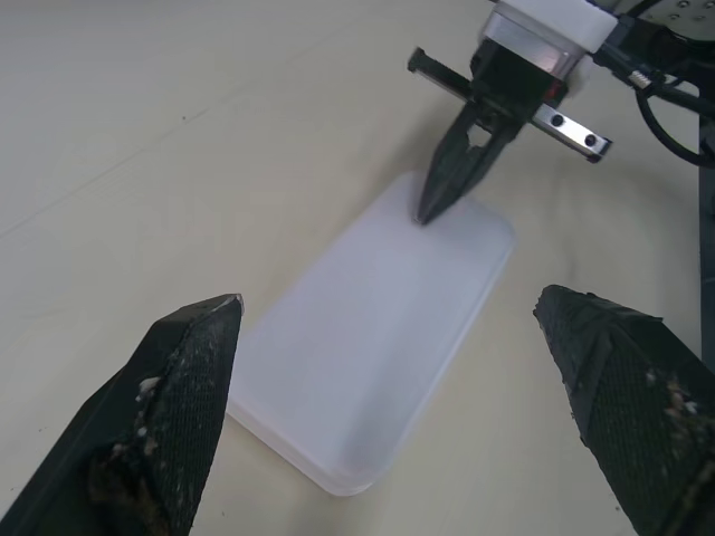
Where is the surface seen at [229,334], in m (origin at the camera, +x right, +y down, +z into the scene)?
(-0.027, 0.014, 0.094)

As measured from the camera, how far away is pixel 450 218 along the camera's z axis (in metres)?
0.303

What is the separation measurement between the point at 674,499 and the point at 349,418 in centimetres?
16.3

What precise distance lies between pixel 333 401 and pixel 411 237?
0.397 feet

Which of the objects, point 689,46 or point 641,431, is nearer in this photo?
point 641,431

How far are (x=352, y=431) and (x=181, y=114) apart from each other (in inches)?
10.13

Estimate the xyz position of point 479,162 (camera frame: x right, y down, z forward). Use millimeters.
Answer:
(72, -64, 260)

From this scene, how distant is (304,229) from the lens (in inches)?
10.83

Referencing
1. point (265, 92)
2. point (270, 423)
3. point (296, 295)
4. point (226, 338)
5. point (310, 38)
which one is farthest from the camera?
point (310, 38)

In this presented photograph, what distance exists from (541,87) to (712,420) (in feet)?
0.665

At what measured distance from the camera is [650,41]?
0.240 metres

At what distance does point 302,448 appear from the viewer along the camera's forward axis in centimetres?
20.0

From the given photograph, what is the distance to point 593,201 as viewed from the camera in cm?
35.8

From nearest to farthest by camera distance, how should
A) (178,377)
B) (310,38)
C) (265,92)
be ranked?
(178,377)
(265,92)
(310,38)

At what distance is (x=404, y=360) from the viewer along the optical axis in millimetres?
236

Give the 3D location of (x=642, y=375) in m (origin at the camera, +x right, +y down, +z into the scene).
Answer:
(0.044, 0.016, 0.067)

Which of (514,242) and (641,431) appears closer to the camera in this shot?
(641,431)

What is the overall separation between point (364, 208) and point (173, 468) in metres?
0.243

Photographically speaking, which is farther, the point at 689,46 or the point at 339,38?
the point at 339,38

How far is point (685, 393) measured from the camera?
0.061 metres

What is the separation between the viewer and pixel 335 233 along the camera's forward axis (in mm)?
277

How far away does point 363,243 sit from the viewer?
276 millimetres
